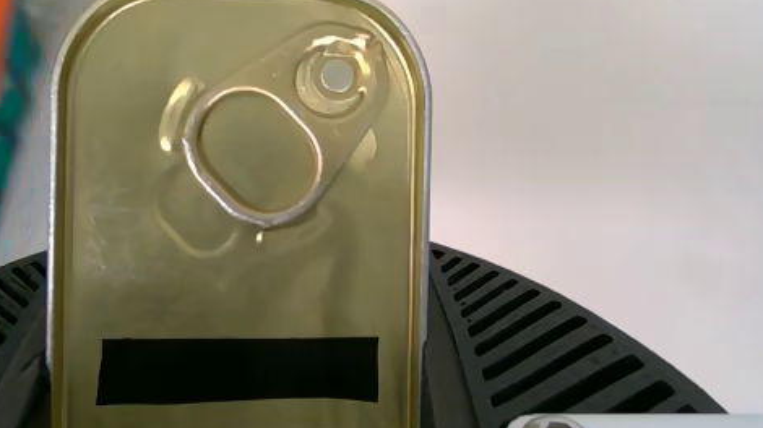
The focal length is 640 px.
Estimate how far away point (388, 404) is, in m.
0.095
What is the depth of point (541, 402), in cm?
7.8
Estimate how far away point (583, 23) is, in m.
0.357
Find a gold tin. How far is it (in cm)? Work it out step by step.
Location: (237, 234)
Edge pixels: (51, 288), (424, 295)
Size in the image = sqrt((424 - 51)^2 + (295 - 288)^2) = 373 px
Real size: about 5.5 cm
Depth = focal length * real size / size in the image = 640 * 5.5 / 373 = 9.4 cm
